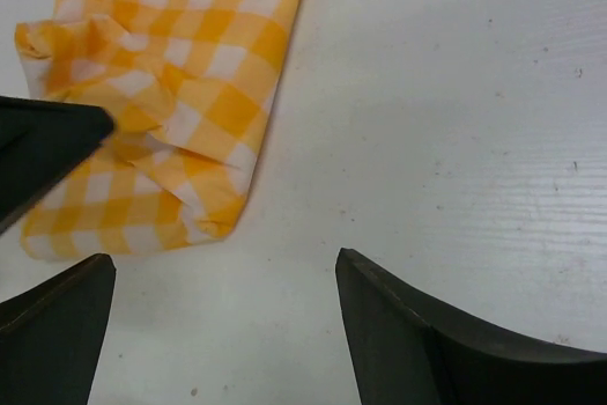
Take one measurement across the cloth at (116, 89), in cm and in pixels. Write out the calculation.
Actual size ≈ 15.9 cm
Endpoints: (30, 89), (274, 89)
Apparent size = 274 - 30 = 244 px
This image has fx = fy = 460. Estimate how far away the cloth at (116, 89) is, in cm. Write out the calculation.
Distance from the camera = focal length · actual size / apparent size = 460 · 15.9 / 244 = 30.0 cm
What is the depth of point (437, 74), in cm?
24.2
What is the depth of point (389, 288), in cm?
10.5
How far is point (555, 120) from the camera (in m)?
0.208
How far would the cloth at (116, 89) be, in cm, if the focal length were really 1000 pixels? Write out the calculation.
Distance from the camera = focal length · actual size / apparent size = 1000 · 15.9 / 244 = 65.2 cm
